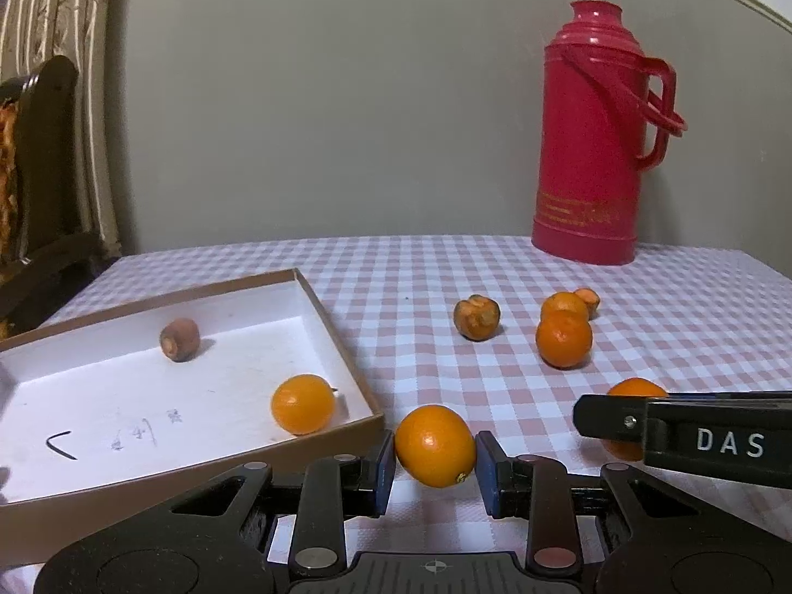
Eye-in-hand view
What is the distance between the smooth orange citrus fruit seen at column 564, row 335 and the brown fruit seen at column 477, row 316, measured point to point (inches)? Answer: Close to 2.7 in.
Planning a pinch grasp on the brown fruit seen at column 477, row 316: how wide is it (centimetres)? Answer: I'd say 3.6 cm.
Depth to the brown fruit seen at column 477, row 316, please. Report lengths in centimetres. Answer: Roughly 30.6 cm from the viewpoint.
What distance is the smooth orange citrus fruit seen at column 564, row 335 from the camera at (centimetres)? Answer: I'd estimate 26.9 cm.
